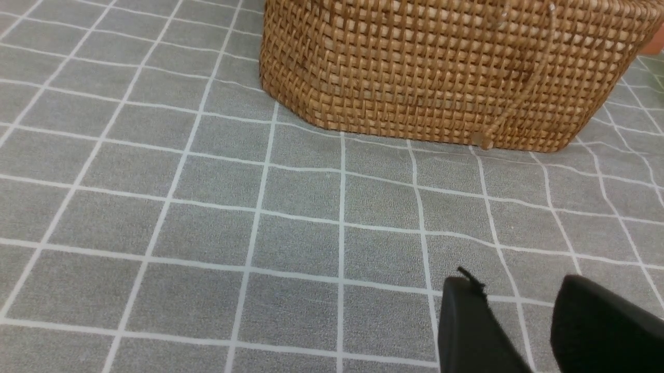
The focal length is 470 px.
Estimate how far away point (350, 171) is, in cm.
30.6
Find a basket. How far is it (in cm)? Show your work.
Pixel: (440, 67)
Edges: (259, 76), (622, 76)
Span in the image = 622 − 259 = 363 px
Actual span ≈ 25.1 cm
Depth = focal length × actual span / span in the image = 470 × 25.1 / 363 = 32.5 cm
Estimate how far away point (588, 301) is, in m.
0.102
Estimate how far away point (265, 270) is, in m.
0.242
